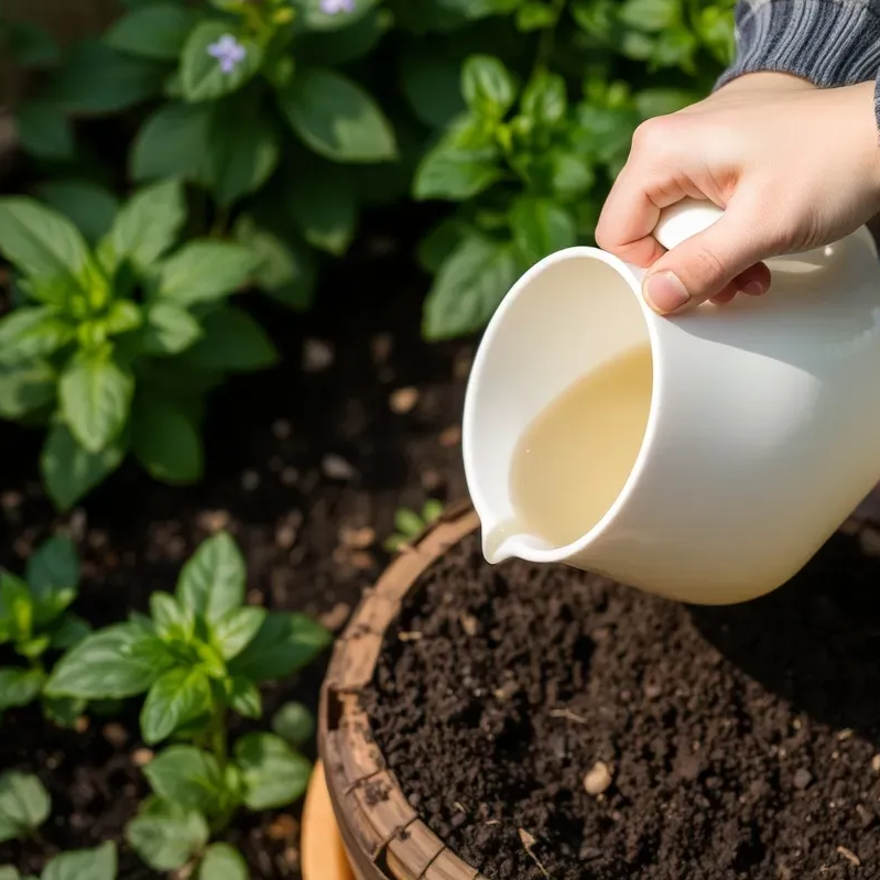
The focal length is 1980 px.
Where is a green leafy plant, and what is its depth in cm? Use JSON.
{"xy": [115, 339], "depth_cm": 99.9}
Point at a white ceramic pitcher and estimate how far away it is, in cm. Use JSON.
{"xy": [710, 414], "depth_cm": 68.2}
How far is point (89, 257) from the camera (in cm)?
100.1
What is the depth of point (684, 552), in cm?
70.8
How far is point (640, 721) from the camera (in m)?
0.83
